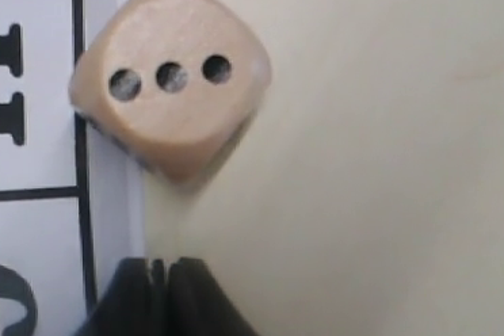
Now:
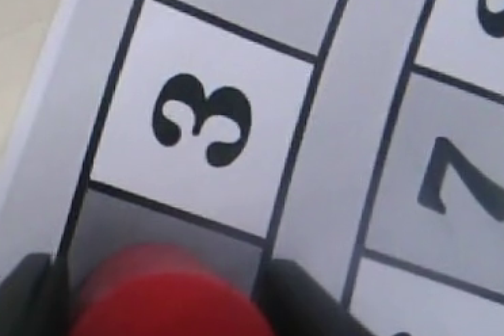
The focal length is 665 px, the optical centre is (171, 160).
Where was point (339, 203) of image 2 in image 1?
out of view
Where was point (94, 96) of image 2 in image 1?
out of view
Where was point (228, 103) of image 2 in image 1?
out of view
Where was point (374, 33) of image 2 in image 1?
out of view
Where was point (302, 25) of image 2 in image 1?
out of view
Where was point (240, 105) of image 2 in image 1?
out of view
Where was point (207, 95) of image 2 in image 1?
out of view
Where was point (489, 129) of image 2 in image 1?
out of view
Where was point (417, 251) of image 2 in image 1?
out of view
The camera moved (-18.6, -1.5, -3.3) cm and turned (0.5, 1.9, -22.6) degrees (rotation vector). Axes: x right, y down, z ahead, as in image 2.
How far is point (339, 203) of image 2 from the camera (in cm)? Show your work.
Same point in image 1: out of view, so can't triangulate
Depth by eye ~ 15.6 cm
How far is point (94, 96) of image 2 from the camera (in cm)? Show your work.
Same point in image 1: out of view, so can't triangulate
Depth by eye ~ 15.2 cm
